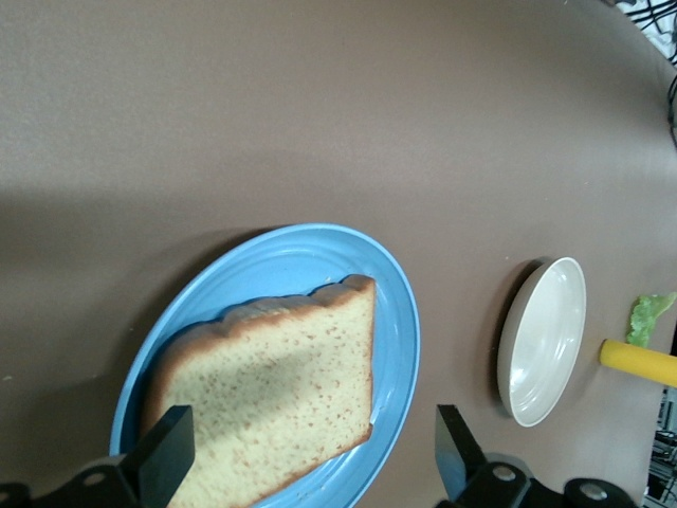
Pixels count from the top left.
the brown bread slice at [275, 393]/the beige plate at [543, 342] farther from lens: The beige plate
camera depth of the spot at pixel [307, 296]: 24.0 cm
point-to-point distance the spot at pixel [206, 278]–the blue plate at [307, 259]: 6.7 cm
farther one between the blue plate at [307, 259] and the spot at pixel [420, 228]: The spot at pixel [420, 228]
